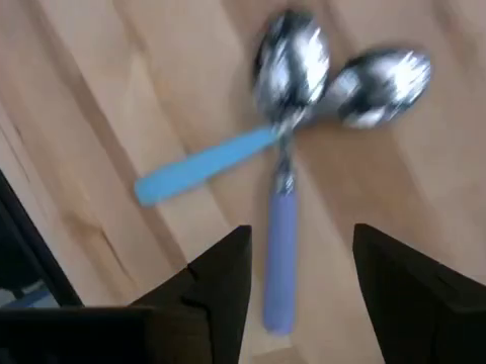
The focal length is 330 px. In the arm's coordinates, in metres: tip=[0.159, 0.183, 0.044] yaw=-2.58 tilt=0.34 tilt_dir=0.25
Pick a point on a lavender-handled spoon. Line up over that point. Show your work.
Lavender-handled spoon: pixel (280, 243)
Spot straight below the gripper: (330, 195)
Gap right in the picture ≈ -0.024 m
Gap up in the picture ≈ -0.026 m
Picture right, in the arm's axes = (cos(yaw), sin(yaw)) = (cos(-2.58), sin(-2.58)) = (-0.846, -0.533)
Picture up, in the arm's axes = (-sin(yaw), cos(yaw)) = (0.533, -0.846)
Move = gap right · picture right + gap up · picture up = -0.024 · (-0.846, -0.533) + (-0.026) · (0.533, -0.846) = (0.006, 0.035) m
Goal = tip + move = (0.159, 0.183) + (0.006, 0.035) = (0.165, 0.218) m
Distance to move = √(0.006² + 0.035²) = 0.036 m
Lined up to begin with (within 0.02 m)? 0.036 ≥ 0.02, so no
